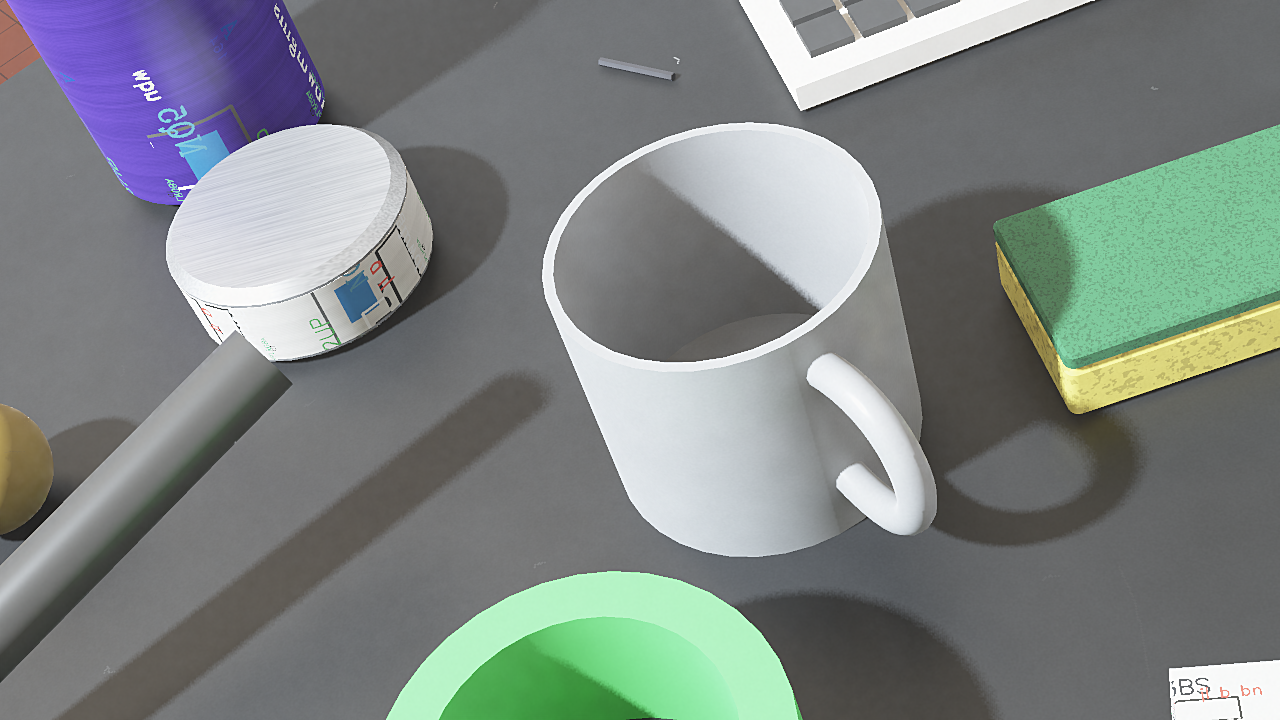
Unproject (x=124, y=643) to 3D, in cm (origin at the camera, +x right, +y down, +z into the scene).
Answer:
(-15.2, 8.4, 52.5)

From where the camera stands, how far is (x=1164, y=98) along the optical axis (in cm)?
56.8

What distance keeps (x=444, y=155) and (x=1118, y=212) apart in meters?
0.249

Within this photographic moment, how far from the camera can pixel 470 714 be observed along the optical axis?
1.419 ft

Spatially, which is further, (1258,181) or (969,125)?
(969,125)

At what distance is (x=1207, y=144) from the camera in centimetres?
55.0

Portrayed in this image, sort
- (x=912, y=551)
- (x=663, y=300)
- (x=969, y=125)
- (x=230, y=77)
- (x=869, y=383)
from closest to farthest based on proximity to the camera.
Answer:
1. (x=869, y=383)
2. (x=912, y=551)
3. (x=663, y=300)
4. (x=969, y=125)
5. (x=230, y=77)

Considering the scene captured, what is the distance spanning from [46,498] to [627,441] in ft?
0.709

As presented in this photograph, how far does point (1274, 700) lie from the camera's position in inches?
15.20

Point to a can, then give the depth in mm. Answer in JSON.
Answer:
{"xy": [301, 240], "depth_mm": 572}

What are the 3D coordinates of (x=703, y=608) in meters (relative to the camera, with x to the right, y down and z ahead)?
(0.015, 0.059, 0.423)

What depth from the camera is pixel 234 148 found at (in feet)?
2.084

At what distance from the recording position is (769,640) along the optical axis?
1.542 feet

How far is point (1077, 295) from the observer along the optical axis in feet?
1.599

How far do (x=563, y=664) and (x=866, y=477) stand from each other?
94 millimetres

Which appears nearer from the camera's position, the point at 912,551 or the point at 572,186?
the point at 912,551

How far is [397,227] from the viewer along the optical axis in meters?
0.576

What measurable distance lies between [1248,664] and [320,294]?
305 millimetres
